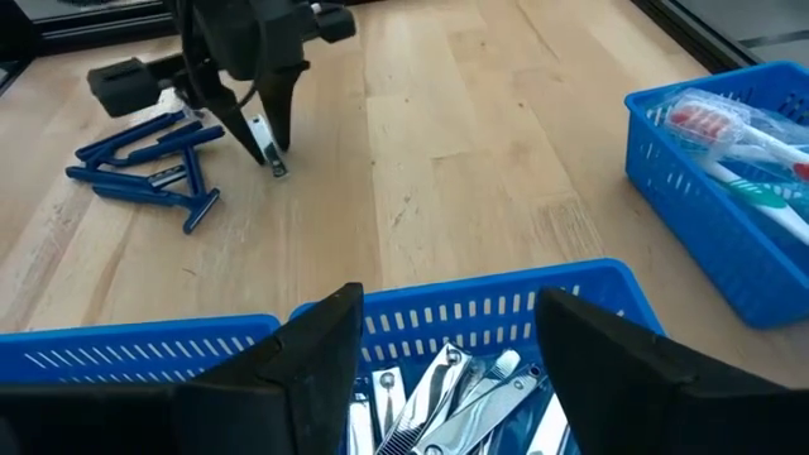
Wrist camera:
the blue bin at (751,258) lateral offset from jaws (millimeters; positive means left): -152
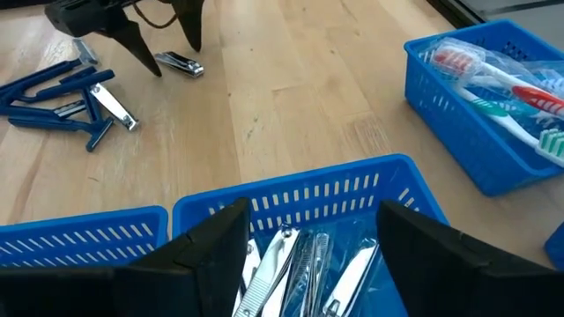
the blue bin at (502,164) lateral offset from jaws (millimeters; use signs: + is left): -141
